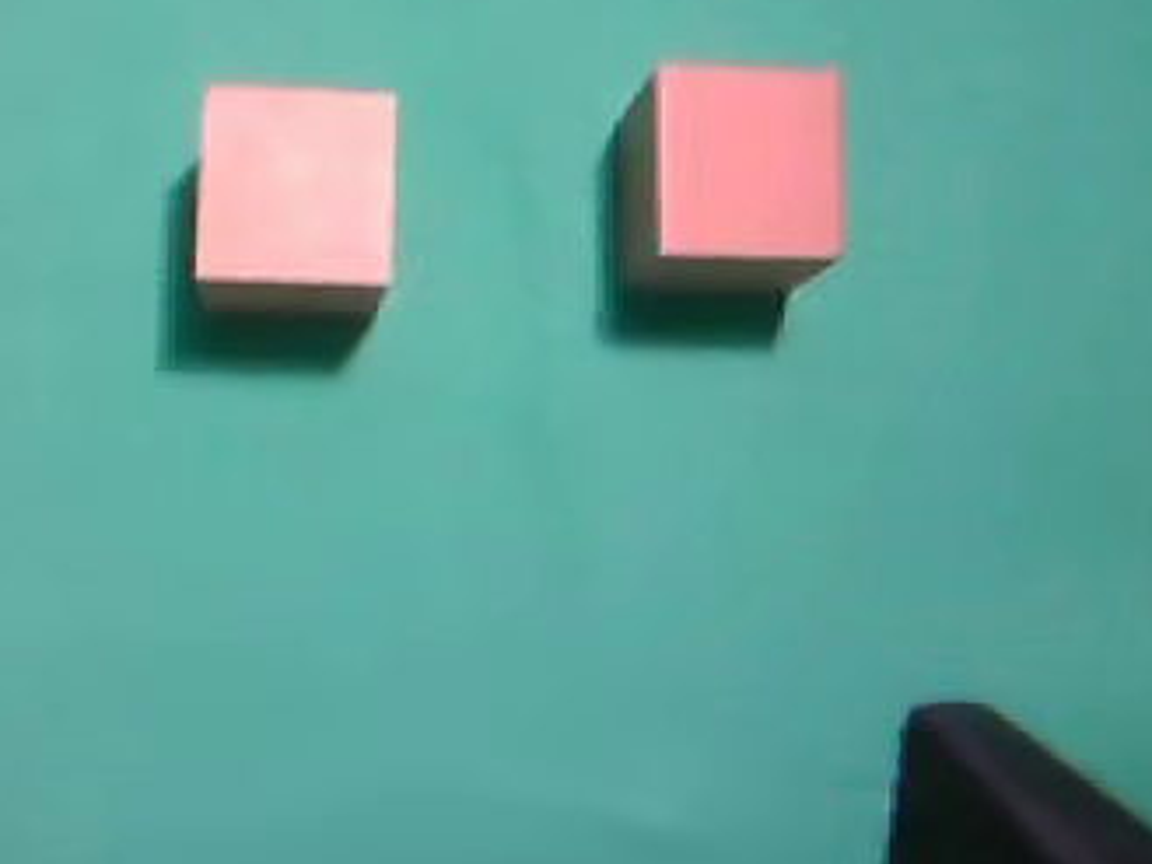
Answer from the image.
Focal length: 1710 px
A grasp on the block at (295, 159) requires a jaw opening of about 31 millimeters.
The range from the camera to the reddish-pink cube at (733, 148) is 274 millimeters.
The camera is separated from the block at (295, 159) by 269 millimeters.
